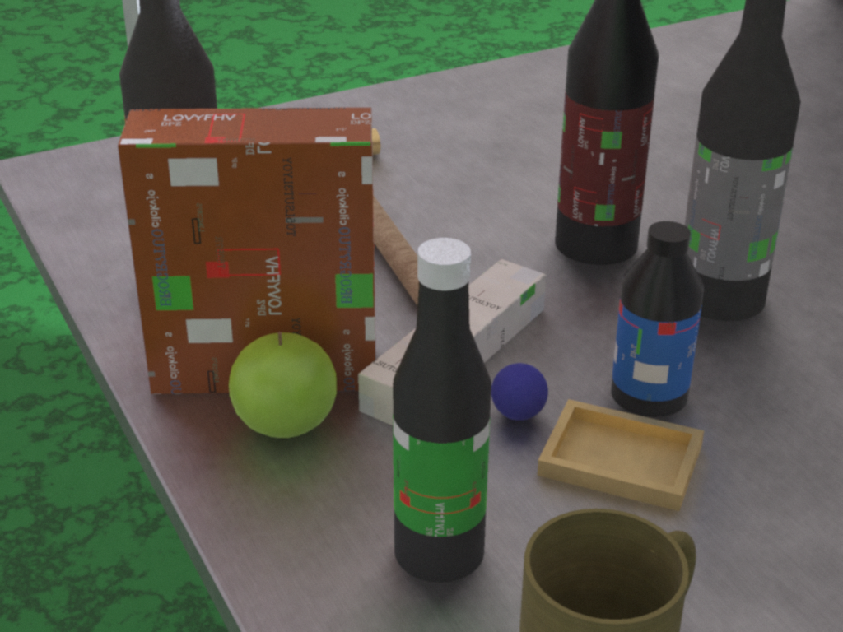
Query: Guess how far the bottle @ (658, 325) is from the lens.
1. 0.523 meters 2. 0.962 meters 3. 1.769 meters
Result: 2.
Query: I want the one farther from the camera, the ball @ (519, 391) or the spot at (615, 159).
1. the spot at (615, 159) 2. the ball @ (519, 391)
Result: 1.
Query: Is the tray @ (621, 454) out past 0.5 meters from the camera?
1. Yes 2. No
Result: 1.
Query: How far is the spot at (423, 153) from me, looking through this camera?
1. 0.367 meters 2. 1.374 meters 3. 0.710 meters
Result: 2.
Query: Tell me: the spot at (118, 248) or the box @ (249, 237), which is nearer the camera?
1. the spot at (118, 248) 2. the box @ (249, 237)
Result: 2.
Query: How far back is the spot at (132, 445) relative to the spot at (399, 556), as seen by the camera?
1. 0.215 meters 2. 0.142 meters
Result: 2.
